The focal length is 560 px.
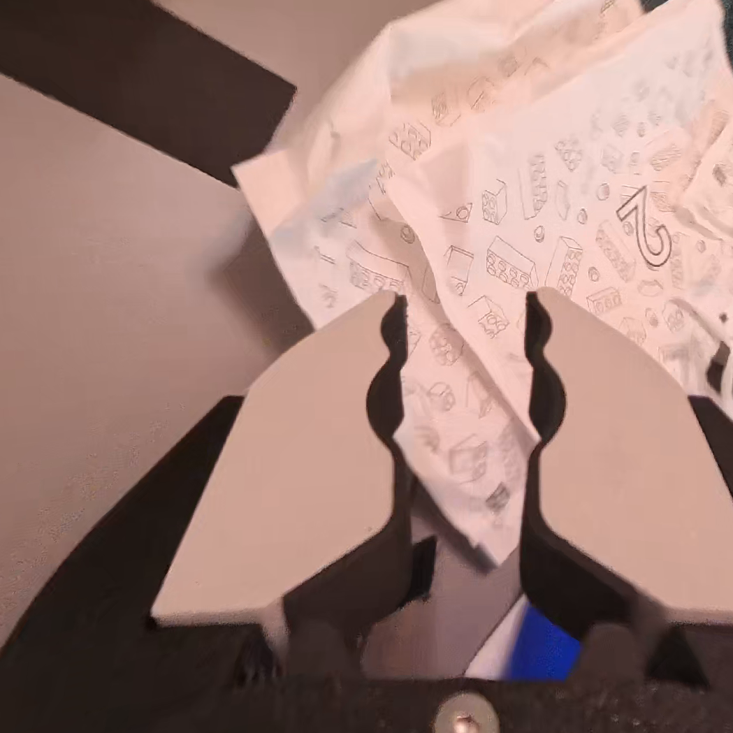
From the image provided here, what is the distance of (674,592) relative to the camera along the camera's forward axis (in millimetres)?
61

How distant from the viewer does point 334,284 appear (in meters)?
0.185

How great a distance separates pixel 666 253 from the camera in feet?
0.847

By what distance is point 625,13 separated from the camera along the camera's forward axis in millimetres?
258

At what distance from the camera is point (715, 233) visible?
0.274 meters

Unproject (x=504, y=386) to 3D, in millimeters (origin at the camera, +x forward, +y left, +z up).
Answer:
(210, -55, -6)

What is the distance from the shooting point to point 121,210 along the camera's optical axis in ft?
0.618

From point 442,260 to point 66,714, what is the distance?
169 mm

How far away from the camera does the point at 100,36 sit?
0.630 ft

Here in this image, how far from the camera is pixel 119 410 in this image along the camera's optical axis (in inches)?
7.19

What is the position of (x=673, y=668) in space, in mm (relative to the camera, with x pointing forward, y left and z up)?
(60, -35, -34)

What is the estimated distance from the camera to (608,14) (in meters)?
0.251

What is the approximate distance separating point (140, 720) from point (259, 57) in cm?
20.8

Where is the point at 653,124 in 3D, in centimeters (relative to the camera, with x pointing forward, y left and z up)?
(25.6, -14.6, 12.4)
